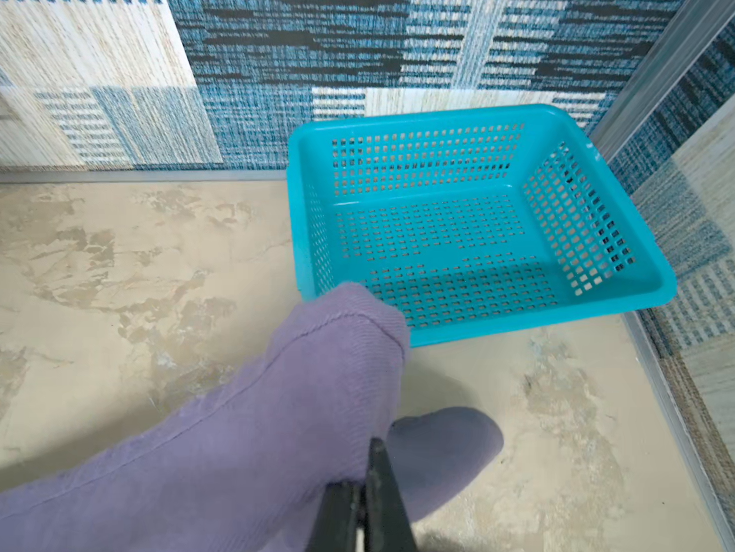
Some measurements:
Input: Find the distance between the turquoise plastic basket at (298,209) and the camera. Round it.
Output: It's roughly 34 cm from the lens.
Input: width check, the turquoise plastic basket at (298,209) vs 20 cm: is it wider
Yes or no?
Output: Yes
